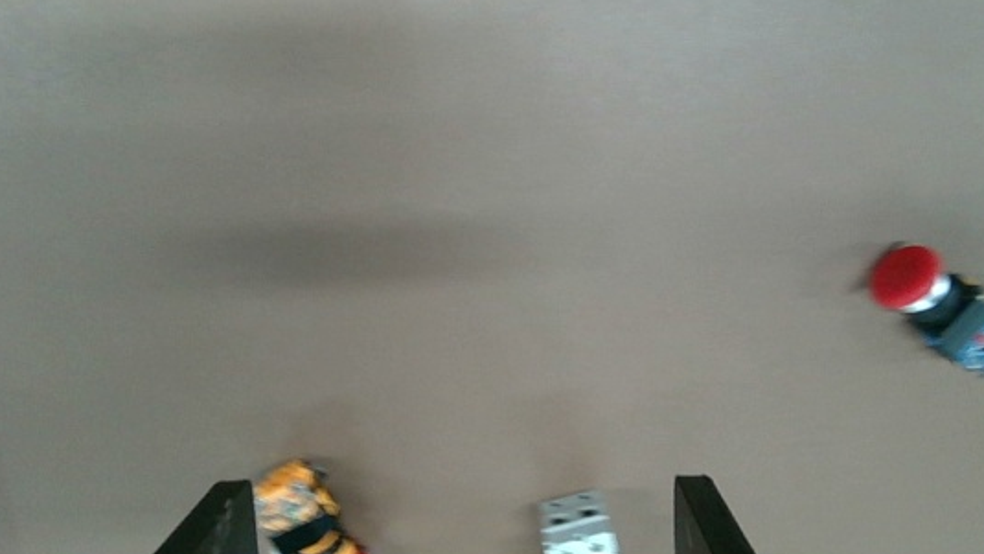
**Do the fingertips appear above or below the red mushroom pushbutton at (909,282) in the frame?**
Below

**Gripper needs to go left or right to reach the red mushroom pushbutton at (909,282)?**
Right

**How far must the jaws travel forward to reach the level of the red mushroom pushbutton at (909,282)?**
21 centimetres

